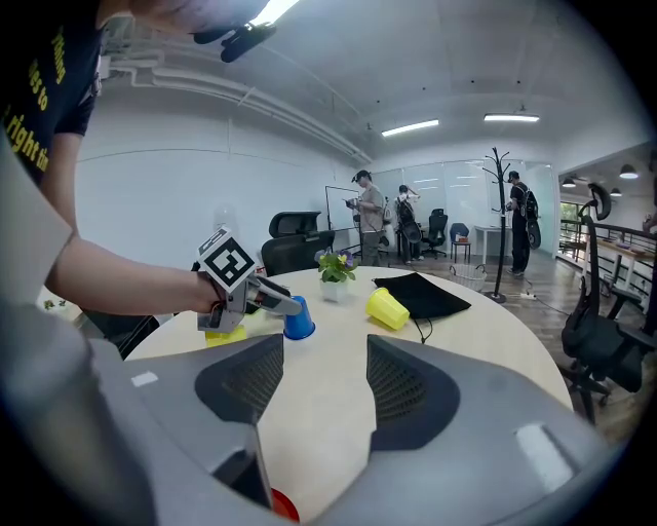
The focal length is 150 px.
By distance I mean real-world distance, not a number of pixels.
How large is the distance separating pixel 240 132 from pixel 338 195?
83.86 inches

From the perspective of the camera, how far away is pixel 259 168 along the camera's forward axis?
2040 millimetres

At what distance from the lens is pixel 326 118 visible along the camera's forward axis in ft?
8.62

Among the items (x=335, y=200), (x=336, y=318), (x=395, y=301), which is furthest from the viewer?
(x=335, y=200)

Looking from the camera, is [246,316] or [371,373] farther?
[246,316]

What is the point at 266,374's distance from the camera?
74mm

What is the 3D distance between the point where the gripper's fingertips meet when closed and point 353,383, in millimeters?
162

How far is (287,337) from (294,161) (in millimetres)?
3022

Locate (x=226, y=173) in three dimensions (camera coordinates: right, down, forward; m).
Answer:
(-1.329, -1.149, 1.677)

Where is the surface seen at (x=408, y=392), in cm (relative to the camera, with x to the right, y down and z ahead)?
(4.2, 6.9, 6.0)

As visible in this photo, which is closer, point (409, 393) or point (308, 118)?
point (409, 393)

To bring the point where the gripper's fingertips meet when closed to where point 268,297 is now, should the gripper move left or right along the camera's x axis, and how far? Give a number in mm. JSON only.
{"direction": "left", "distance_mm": 88}

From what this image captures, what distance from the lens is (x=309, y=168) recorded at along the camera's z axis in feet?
9.34

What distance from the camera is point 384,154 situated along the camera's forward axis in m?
3.79

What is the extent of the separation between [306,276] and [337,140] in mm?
3355

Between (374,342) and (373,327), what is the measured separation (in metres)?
0.25

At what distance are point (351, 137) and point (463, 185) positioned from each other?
305.9 centimetres

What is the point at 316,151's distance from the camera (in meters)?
2.99

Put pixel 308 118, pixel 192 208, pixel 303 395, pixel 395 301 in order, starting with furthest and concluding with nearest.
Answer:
pixel 308 118, pixel 192 208, pixel 395 301, pixel 303 395

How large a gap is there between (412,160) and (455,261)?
9.176ft

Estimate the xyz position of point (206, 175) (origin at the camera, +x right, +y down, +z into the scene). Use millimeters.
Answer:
(-1489, -1052, 1491)

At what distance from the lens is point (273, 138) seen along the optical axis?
7.087ft

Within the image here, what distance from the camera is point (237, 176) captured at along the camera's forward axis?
180.5 cm

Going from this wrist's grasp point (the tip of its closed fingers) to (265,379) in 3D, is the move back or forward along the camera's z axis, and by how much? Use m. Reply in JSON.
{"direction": "back", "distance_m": 0.035}

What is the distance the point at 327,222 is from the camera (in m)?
2.98

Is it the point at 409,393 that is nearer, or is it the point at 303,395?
the point at 409,393

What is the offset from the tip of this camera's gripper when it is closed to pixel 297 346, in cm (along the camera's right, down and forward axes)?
(-5.3, 12.0, 17.6)
